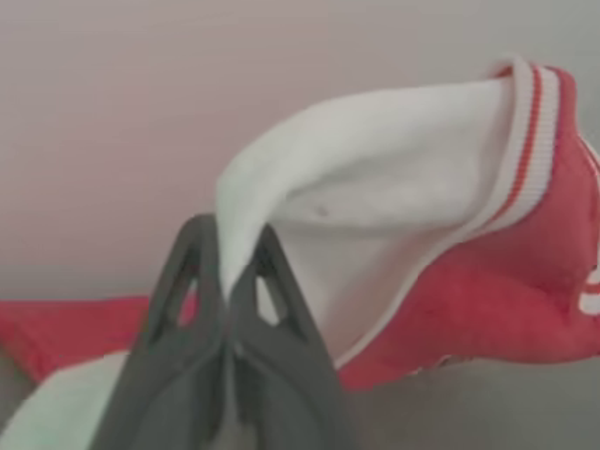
Estimate the real-world distance between the spot at (x=283, y=103) and the spot at (x=348, y=82).
Best guess: 1.8 inches.

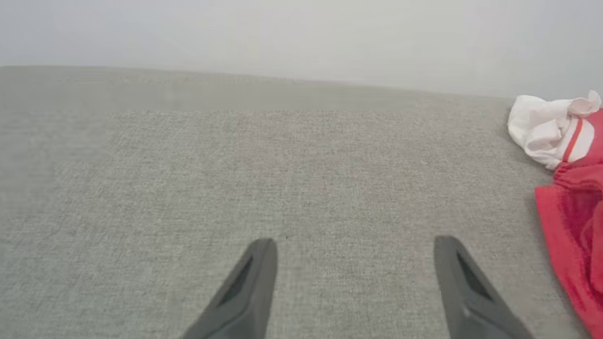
Estimate the real-world distance between the spot at (x=499, y=273) and the spot at (x=91, y=270).
Best guess: 7.6 inches.

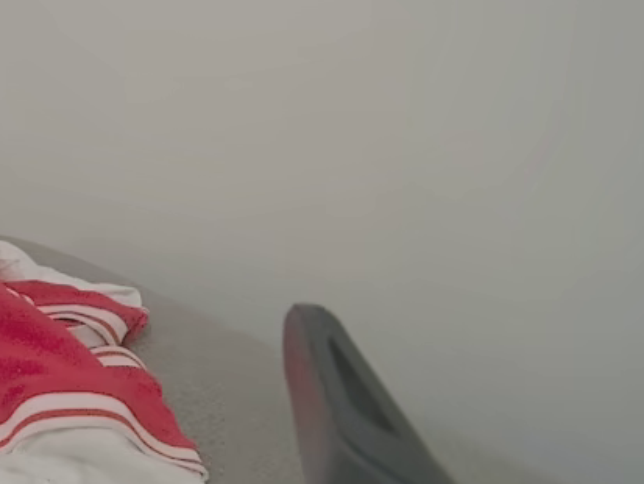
Estimate the real-world distance between the spot at (x=31, y=135) and the spot at (x=423, y=336).
Best guess: 15.5 inches.

